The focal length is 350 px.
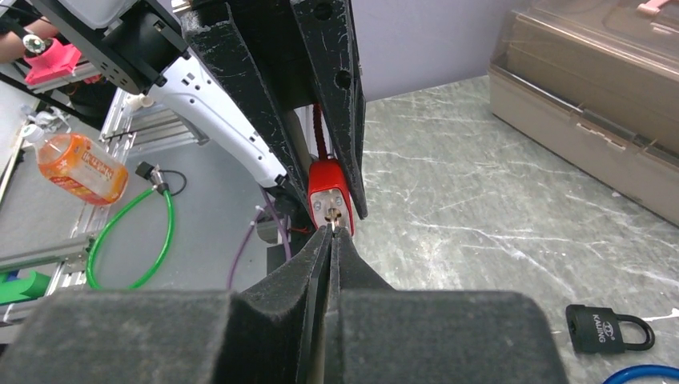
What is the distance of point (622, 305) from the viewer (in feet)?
1.476

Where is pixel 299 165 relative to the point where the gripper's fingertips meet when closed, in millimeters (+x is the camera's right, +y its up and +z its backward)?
(-19, 32, -34)

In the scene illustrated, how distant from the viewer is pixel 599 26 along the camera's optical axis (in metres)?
0.438

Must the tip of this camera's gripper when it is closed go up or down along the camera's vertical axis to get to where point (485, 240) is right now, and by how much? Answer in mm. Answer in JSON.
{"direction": "down", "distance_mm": 59}

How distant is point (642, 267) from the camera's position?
469 millimetres

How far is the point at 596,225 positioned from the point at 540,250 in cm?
9.3

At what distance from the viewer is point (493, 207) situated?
0.563m

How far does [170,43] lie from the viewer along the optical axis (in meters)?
0.405

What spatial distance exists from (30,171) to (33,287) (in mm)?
2305

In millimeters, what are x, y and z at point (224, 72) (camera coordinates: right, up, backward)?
(-52, 51, -148)

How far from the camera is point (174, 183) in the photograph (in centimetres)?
74.8

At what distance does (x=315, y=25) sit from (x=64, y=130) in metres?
3.048

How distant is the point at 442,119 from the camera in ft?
2.249

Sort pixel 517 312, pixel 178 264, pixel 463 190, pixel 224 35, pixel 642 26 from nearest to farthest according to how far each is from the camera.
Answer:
pixel 517 312 → pixel 224 35 → pixel 642 26 → pixel 463 190 → pixel 178 264

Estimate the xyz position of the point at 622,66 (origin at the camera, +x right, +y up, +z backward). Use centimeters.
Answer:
(33.7, 15.1, -41.8)

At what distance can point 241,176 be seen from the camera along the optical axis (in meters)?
0.717

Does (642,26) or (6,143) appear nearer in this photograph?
(642,26)

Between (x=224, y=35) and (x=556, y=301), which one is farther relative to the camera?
(x=556, y=301)

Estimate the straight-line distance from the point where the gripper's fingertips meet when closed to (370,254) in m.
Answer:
0.428

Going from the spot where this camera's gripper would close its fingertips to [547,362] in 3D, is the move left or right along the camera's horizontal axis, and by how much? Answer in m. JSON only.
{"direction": "right", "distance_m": 0.023}

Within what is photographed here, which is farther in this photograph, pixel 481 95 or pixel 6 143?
pixel 6 143

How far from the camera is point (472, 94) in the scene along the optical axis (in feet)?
2.311

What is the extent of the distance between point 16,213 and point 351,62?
285.9cm

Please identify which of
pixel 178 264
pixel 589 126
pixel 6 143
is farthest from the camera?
pixel 6 143

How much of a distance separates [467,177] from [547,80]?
19.0 cm

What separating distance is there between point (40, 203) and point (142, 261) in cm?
212.0

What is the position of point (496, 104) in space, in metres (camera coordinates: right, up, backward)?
(0.275, 0.157, -0.631)
